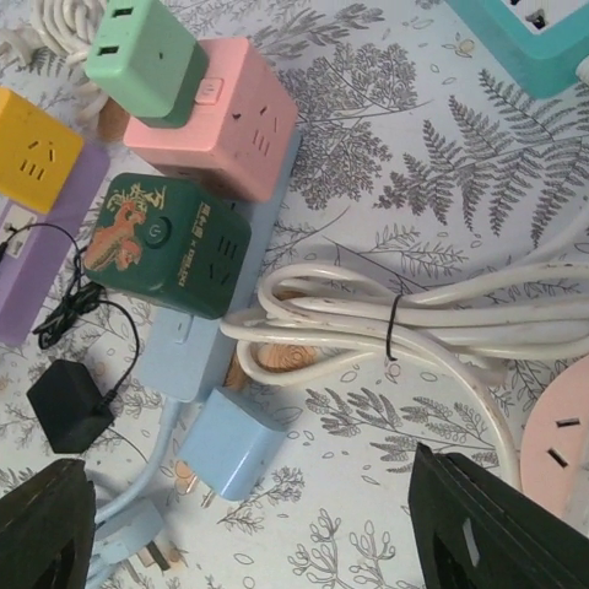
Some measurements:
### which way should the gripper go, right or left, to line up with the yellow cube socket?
Left.

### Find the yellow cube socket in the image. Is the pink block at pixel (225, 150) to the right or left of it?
Right.

